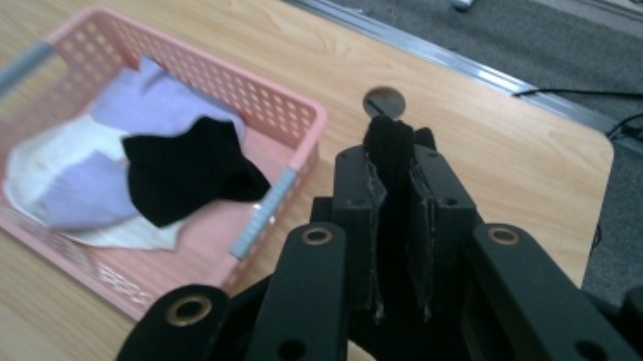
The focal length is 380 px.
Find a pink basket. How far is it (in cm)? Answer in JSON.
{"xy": [100, 43], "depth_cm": 40.8}
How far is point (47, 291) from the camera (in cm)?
33.6
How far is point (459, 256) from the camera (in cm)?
7.6
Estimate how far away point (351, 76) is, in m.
0.451
